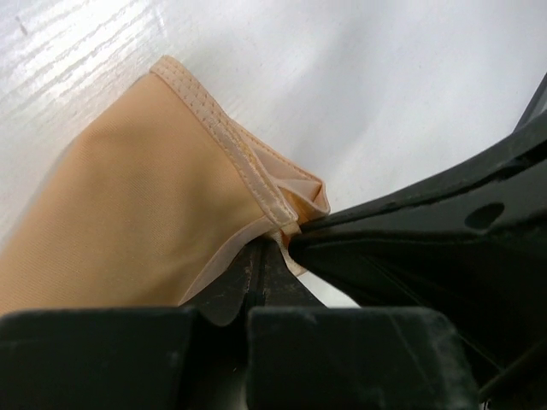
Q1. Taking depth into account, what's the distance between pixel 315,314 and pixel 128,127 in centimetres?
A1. 10.7

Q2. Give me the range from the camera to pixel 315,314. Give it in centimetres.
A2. 3.4

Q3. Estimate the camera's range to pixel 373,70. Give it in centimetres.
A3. 20.1

